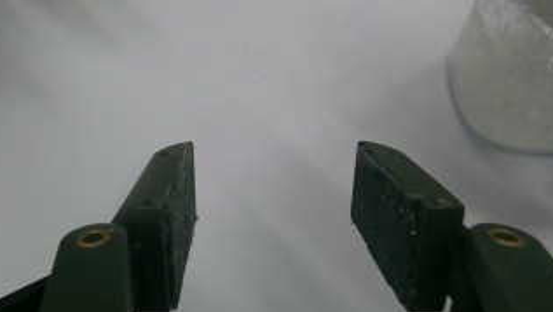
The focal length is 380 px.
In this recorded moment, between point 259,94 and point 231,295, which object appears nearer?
point 231,295

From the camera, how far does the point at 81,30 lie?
0.24 m

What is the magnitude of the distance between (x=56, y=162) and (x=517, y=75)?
0.24 m

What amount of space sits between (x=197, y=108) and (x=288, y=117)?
1.96 inches

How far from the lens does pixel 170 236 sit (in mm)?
76

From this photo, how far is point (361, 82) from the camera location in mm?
204

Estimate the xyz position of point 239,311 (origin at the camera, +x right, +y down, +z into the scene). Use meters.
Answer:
(-0.015, 0.062, 0.152)

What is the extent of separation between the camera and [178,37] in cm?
23.1

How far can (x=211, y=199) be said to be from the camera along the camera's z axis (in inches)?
7.00

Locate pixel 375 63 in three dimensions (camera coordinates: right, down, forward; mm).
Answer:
(53, -50, 210)

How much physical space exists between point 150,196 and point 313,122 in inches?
5.10

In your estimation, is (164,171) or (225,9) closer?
(164,171)

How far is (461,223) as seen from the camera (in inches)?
2.92

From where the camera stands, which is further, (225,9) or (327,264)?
(225,9)

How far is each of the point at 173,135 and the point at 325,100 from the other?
0.08 m

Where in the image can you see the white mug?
[546,49]

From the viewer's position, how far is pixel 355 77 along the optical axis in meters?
0.21

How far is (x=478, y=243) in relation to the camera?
6.9cm
